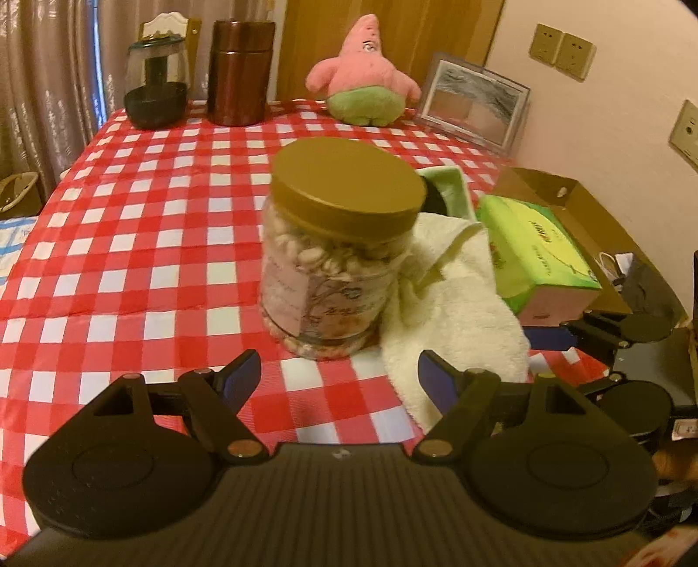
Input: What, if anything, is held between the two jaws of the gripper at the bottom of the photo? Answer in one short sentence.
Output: The gripper is holding nothing, as its jaws are open and empty.
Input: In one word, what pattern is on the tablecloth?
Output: Checked
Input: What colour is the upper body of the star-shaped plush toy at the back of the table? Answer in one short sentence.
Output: The upper body of the plush toy is pink.
Input: Now determine: the point at 597,193 or the nut jar at 336,262, which is farther from the camera?
Output: point at 597,193
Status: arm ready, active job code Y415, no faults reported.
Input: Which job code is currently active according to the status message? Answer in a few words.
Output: Job code Y415
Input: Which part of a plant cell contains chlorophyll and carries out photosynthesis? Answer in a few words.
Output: The chloroplast
